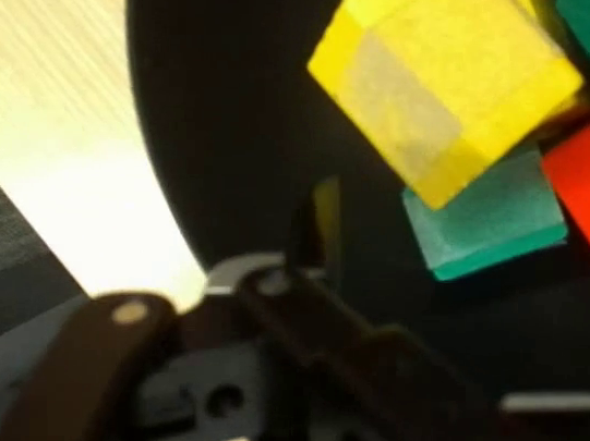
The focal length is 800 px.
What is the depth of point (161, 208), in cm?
26.0
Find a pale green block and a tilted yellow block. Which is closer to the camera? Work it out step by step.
Pale green block: pixel (490, 217), depth ≈ 17.7 cm
Tilted yellow block: pixel (450, 68), depth ≈ 14.5 cm
Comparison: 14.5 < 17.7
Closer: tilted yellow block
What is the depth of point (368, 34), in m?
0.149
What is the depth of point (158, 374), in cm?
10.4
